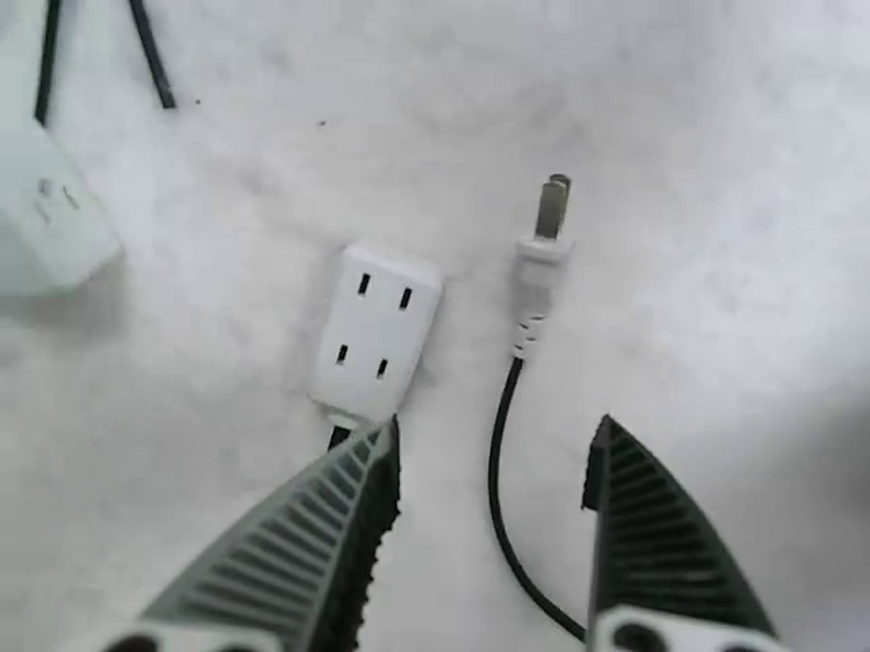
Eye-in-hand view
**Question:** With the camera at the origin and axes x right, y down, z forward, what are the coordinates of the loose two-prong plug in cm?
**Answer:** (3.3, -2.4, 18.4)

